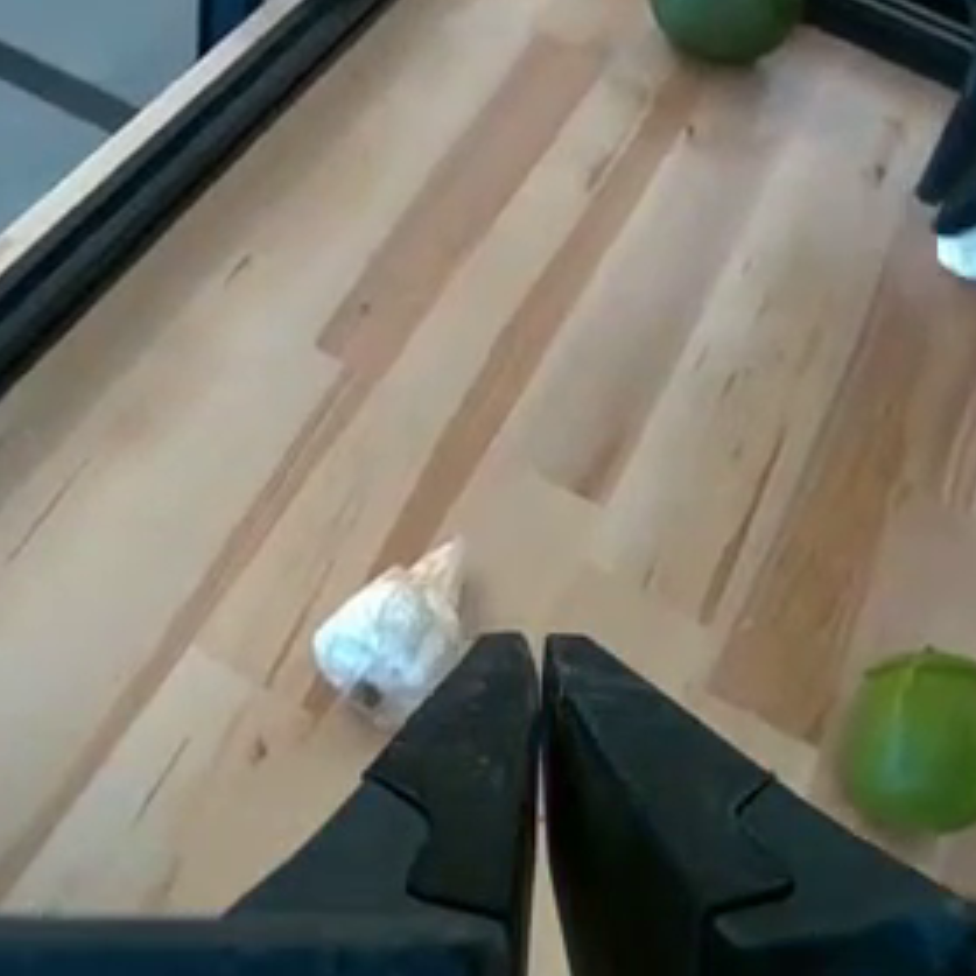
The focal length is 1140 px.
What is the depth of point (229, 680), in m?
0.32
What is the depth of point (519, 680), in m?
0.09
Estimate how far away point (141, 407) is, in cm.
36.4
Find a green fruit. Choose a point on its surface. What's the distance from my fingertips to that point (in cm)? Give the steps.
Where the fingertips would meet: at (546, 694), depth: about 11.0 cm
Green fruit: at (928, 729), depth: about 30.9 cm
Forward = object depth - fingertip depth = 30.9 - 11.0 = 19.9 cm
Right of the fingertips: about 12.3 cm
Down from the fingertips: about 4.5 cm
Straight-line distance = sqrt(forward^2 + right^2 + down^2) = sqrt(19.9^2 + 12.3^2 + 4.5^2) = 23.8 cm
